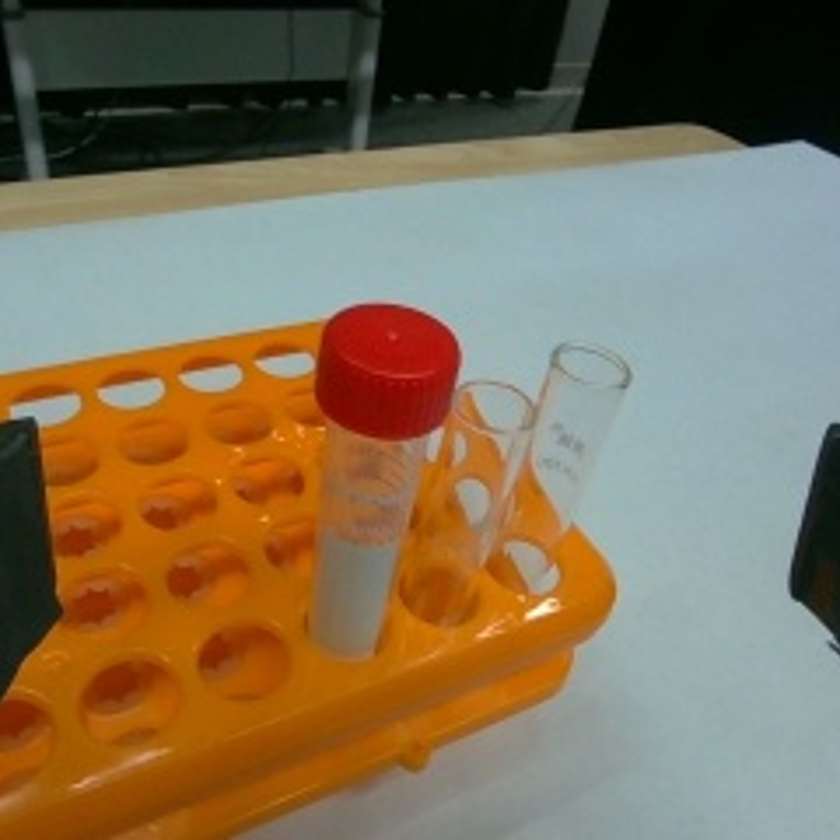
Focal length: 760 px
The breadth of the red cap @ (390, 348) is about 0.7 inches.
Of the orange rack @ (176, 726) and the red cap @ (390, 348), the shallower in depth is the red cap.
